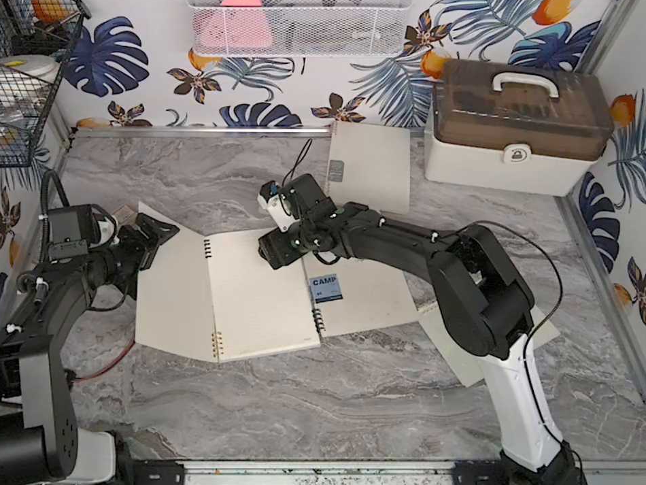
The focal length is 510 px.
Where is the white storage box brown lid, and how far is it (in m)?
(517, 126), 0.982 m
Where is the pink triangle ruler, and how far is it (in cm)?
(241, 23), 88.7 cm
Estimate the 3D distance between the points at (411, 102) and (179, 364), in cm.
78.3
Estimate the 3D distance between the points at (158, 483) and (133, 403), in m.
0.13
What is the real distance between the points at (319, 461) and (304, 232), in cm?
35.6
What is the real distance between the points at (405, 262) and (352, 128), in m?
0.66
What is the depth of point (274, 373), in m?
0.88
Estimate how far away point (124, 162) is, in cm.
118.1
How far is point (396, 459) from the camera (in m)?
0.80
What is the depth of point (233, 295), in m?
0.96
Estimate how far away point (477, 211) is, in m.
1.10
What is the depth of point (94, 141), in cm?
123.4
